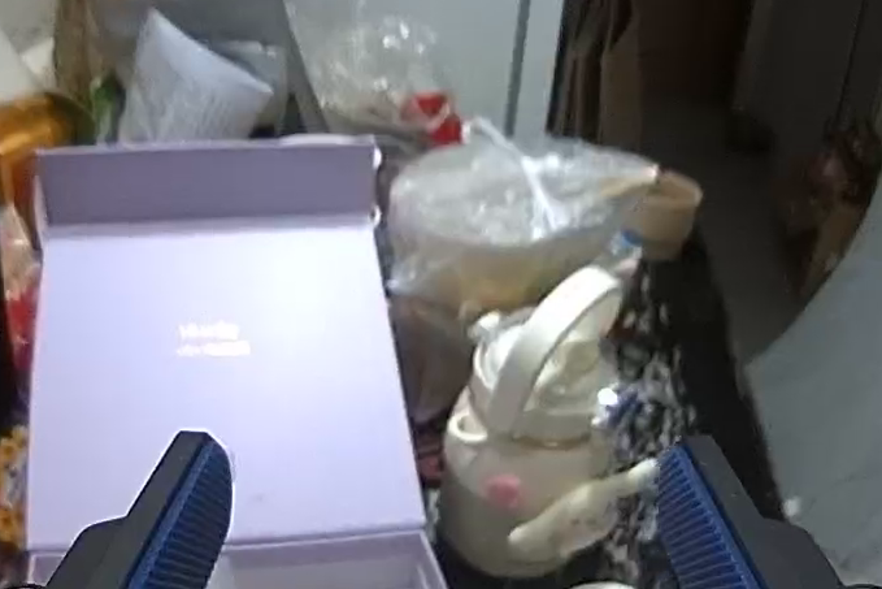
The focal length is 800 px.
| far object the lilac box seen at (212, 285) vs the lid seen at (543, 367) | The lilac box. |
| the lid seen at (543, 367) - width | 63 millimetres. |
